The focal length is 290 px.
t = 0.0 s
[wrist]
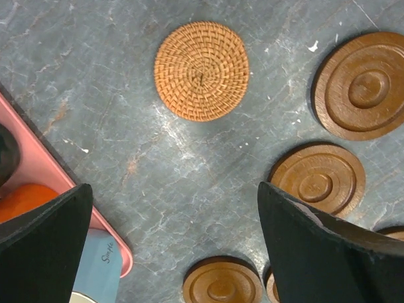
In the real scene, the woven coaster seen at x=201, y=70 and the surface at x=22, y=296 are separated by 25.2 centimeters, point to point.
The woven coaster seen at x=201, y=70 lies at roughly 29.1 centimeters from the camera.
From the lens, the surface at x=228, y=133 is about 32.3 centimeters away.
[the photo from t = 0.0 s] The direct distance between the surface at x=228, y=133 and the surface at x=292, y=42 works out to 11.2 centimeters.
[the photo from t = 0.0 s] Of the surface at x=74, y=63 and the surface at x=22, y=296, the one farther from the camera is the surface at x=74, y=63.
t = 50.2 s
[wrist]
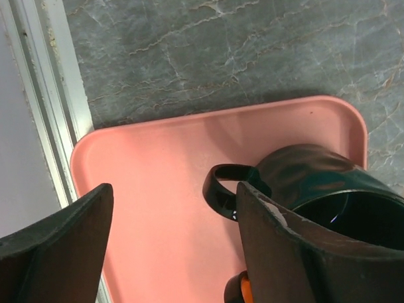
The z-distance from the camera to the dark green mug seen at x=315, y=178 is 15.8 centimeters.
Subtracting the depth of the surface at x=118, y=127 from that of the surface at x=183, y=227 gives 3.6 centimeters.
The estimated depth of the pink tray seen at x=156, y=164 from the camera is 22.8 centimeters.
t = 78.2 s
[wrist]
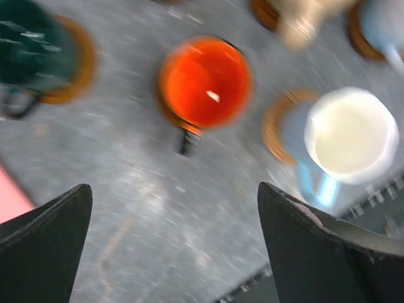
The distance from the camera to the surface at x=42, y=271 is 8.9 centimeters.
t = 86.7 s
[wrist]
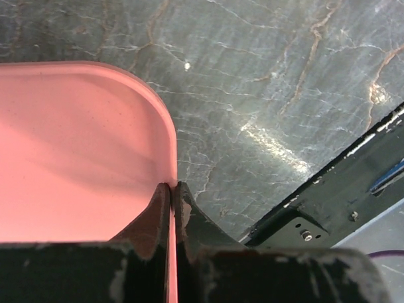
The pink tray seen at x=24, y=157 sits 14.2 centimeters from the camera.
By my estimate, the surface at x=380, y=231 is 35.5 centimeters from the camera.
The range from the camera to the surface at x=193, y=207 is 10.6 centimeters.
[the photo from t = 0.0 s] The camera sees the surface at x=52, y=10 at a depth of 26.6 centimeters.
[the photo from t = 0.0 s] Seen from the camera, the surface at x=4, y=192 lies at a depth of 33.3 centimeters.
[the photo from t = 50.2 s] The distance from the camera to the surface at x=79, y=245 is 9.3 centimeters.
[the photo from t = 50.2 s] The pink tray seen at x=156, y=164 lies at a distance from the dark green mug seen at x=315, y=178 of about 11.9 centimeters.
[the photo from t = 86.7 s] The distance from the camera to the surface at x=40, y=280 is 3.0 centimeters.
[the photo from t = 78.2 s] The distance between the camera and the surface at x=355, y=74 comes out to 39.9 centimeters.
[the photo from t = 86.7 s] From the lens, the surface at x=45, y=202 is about 16.0 centimeters away.
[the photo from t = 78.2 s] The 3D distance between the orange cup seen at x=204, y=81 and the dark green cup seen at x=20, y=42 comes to 19.8 centimeters.
